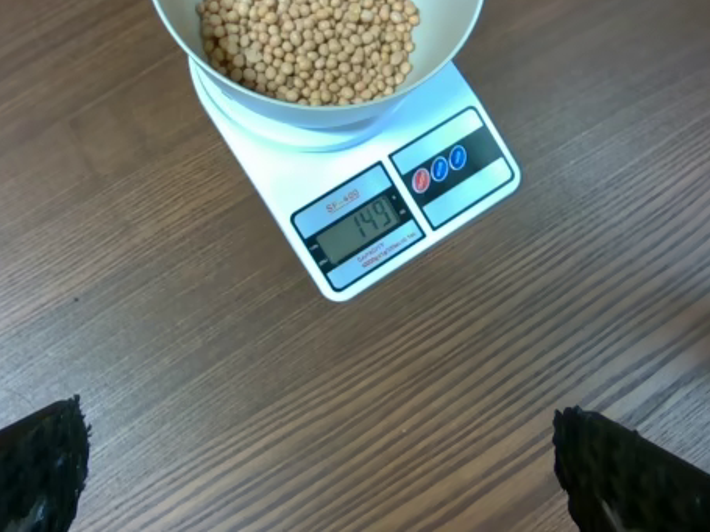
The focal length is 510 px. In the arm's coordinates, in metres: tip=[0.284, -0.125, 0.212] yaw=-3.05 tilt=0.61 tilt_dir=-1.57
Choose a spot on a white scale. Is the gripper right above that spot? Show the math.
White scale: pixel (372, 187)
Where the gripper would land: (308, 360)
Offset right in the image ≈ 0.037 m
Offset up in the image ≈ 0.106 m
Image right, in the arm's axes = (cos(yaw), sin(yaw)) = (cos(-3.05), sin(-3.05)) = (-0.996, -0.091)
Image up, in the arm's axes = (-sin(yaw), cos(yaw)) = (0.091, -0.996)
Move = offset right × image right + offset up × image up = 0.037 × (-0.996, -0.091) + 0.106 × (0.091, -0.996) = (-0.027, -0.109) m
New position = tip + move = (0.284, -0.125) + (-0.027, -0.109) = (0.257, -0.234) m
Distance to move = √((-0.027)² + (-0.109)²) = 0.112 m
Lined up (within 0.02 m)? 0.112 ≥ 0.02, so no
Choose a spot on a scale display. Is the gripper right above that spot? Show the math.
Scale display: pixel (372, 220)
Where the gripper would land: (308, 360)
Offset right in the image ≈ 0.038 m
Offset up in the image ≈ 0.086 m
Image right, in the arm's axes = (cos(yaw), sin(yaw)) = (cos(-3.05), sin(-3.05)) = (-0.996, -0.091)
Image up, in the arm's axes = (-sin(yaw), cos(yaw)) = (0.091, -0.996)
Move = offset right × image right + offset up × image up = 0.038 × (-0.996, -0.091) + 0.086 × (0.091, -0.996) = (-0.030, -0.089) m
New position = tip + move = (0.284, -0.125) + (-0.030, -0.089) = (0.254, -0.214) m
Distance to move = √((-0.030)² + (-0.089)²) = 0.094 m
Lined up (within 0.02 m)? 0.094 ≥ 0.02, so no
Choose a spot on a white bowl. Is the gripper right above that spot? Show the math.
White bowl: pixel (448, 16)
Where the gripper would land: (308, 360)
Offset right in the image ≈ 0.070 m
Offset up in the image ≈ 0.186 m
Image right, in the arm's axes = (cos(yaw), sin(yaw)) = (cos(-3.05), sin(-3.05)) = (-0.996, -0.091)
Image up, in the arm's axes = (-sin(yaw), cos(yaw)) = (0.091, -0.996)
Move = offset right × image right + offset up × image up = 0.070 × (-0.996, -0.091) + 0.186 × (0.091, -0.996) = (-0.053, -0.192) m
New position = tip + move = (0.284, -0.125) + (-0.053, -0.192) = (0.231, -0.317) m
Distance to move = √((-0.053)² + (-0.192)²) = 0.199 m
Lined up (within 0.02 m)? 0.199 ≥ 0.02, so no
